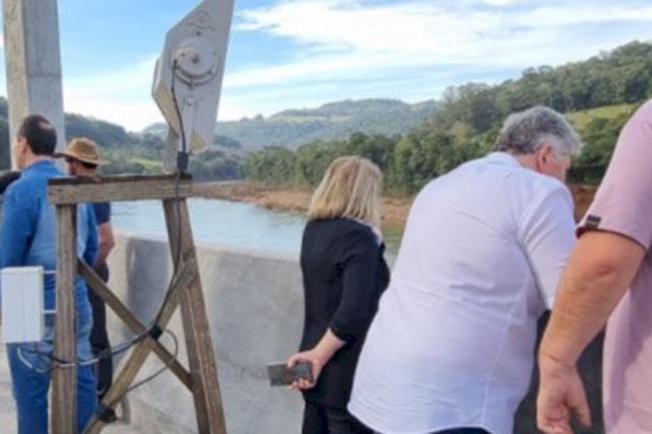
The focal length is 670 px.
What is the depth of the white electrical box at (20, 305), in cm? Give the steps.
Endpoints: (20, 266), (24, 343)
True size ≈ 32.8 cm
Apparent size = sqrt((24 - 20)^2 + (343 - 266)^2) = 77 px
Depth = focal length * true size / apparent size = 670 * 32.8 / 77 = 285.4 cm
